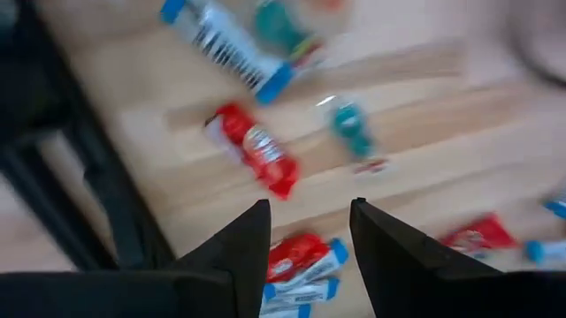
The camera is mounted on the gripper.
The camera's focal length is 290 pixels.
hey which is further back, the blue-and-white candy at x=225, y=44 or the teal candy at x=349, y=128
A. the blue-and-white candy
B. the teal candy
B
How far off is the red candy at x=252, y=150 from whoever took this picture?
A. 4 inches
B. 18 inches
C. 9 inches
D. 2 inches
C
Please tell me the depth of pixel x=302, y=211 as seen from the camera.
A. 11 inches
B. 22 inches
A
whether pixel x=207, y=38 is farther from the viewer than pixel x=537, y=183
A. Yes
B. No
B
